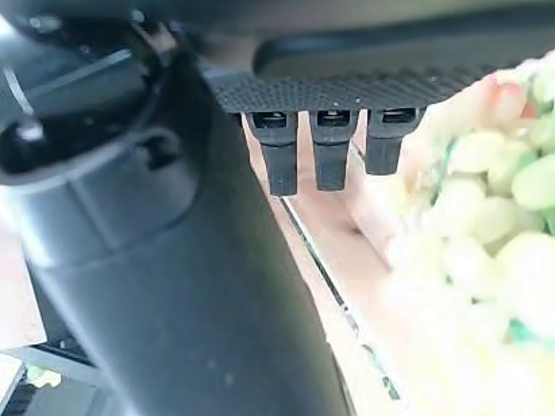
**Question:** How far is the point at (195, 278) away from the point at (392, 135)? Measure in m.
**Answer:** 0.099

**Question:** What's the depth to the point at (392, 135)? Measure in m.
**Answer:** 0.141

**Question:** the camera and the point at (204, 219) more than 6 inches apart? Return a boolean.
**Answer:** false

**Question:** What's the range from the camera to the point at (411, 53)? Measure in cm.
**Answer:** 5.9

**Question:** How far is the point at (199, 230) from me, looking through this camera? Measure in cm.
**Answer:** 6.4

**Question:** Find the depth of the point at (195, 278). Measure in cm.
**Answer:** 6.6

